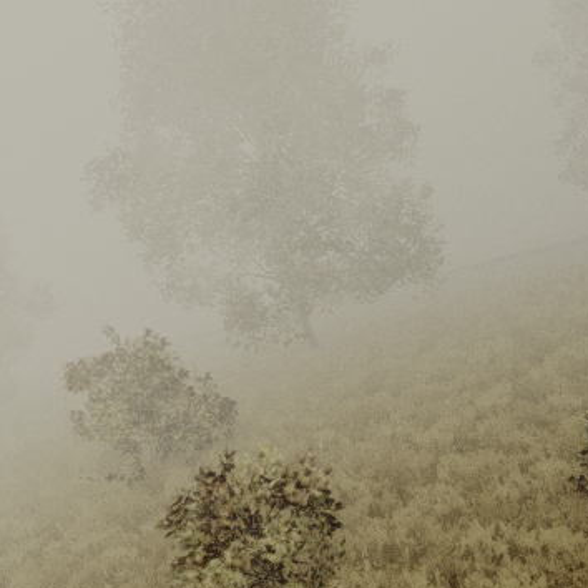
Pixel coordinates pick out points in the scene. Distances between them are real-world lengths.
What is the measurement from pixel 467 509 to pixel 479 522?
0.67 meters

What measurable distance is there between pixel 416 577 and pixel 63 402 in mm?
24258

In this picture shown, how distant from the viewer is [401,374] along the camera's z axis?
1416 centimetres

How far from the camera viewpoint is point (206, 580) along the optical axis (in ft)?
15.6

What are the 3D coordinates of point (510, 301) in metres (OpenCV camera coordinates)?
(9.32, 0.38, 23.23)

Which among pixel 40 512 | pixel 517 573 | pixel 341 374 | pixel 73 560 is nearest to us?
pixel 517 573

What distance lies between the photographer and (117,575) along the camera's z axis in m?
7.65

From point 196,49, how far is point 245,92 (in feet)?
9.50

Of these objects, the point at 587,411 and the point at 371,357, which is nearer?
the point at 587,411

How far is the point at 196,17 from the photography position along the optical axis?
1939cm

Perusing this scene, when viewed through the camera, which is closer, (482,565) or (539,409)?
(482,565)

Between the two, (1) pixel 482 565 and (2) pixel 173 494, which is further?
(2) pixel 173 494

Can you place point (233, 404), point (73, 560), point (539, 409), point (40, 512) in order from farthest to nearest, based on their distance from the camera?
point (233, 404)
point (40, 512)
point (539, 409)
point (73, 560)

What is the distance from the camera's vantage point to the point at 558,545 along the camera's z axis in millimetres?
5624

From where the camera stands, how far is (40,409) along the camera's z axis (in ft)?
81.5

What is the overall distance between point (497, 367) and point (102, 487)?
953 cm

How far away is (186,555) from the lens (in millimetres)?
5133

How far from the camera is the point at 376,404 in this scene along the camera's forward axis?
13.4 m

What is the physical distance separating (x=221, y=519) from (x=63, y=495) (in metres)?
8.40

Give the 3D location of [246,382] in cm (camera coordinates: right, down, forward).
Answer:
(-181, 339, 1980)

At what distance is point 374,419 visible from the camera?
37.8ft

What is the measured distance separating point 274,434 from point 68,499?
483 centimetres
